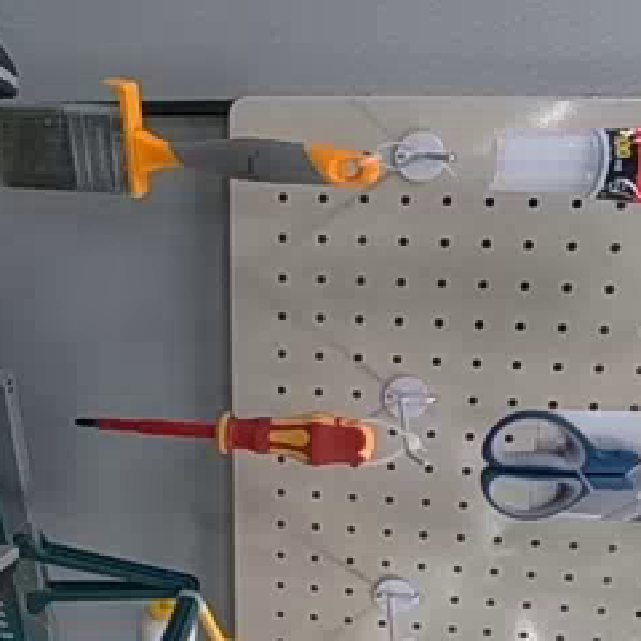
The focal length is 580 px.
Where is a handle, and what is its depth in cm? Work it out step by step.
Location: (249, 158)
Endpoints: (171, 151), (381, 172)
Size in the image = sqrt((381 - 171)**2 + (172 - 151)**2) = 211 px
Physical size ~ 11.9 cm
Distance from the camera = focal length * physical size / size in the image = 580 * 11.9 / 211 = 32.7 cm
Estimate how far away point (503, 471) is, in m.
0.35
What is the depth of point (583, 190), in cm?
30.2
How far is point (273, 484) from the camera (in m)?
0.47
